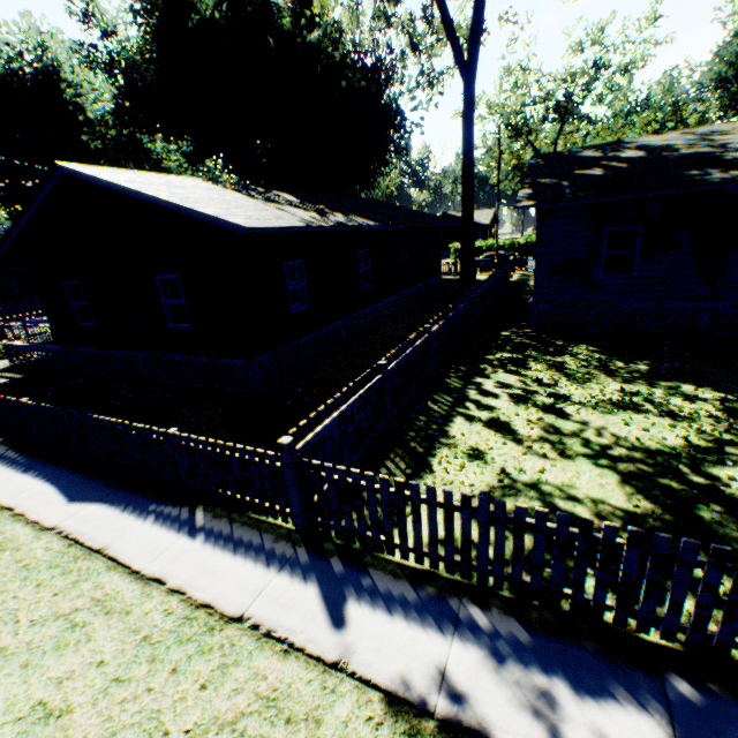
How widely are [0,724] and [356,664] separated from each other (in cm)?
330

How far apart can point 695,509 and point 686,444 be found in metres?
1.92

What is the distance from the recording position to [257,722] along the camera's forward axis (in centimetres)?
323

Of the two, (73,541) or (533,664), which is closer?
(533,664)

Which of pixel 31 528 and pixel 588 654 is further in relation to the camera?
pixel 31 528

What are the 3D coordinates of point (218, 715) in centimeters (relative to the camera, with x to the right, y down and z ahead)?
(-135, 310, 330)

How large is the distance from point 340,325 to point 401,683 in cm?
1220

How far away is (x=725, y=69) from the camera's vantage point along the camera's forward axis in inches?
2234

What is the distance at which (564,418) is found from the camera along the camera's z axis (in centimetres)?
791

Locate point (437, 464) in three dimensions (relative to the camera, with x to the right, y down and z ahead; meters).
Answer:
(1.25, 1.74, 6.73)

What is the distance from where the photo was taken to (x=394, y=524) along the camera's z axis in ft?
17.9

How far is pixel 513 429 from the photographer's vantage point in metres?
7.66

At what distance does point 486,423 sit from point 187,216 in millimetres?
9039

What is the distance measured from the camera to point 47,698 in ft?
11.7

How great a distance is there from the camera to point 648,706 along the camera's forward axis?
309 cm

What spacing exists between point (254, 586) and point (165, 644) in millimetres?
1006

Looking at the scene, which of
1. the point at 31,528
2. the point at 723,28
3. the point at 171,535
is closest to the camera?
the point at 171,535

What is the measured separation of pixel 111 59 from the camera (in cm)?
2766

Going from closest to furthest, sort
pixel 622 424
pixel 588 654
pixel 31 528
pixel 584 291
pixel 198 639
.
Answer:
1. pixel 588 654
2. pixel 198 639
3. pixel 31 528
4. pixel 622 424
5. pixel 584 291

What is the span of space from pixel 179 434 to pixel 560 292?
13.0 m

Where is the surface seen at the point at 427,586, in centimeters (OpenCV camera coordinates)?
(68, 255, 433)

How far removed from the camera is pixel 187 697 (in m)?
3.46

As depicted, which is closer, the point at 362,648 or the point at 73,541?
the point at 362,648
